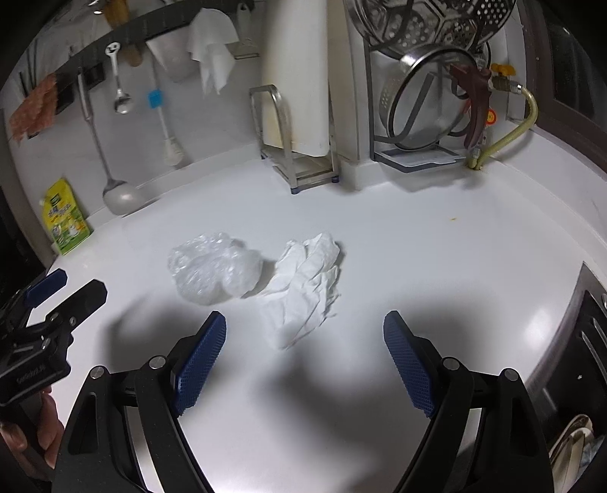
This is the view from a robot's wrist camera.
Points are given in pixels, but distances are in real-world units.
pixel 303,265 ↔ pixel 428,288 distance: 11.9 cm
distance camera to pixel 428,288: 19.5 cm
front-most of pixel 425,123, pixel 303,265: Pixel 303,265
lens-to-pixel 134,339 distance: 18.7 cm
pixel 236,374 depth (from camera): 16.0 cm
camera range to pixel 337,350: 16.8 cm
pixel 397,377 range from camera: 14.4 cm
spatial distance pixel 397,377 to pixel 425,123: 32.9 cm
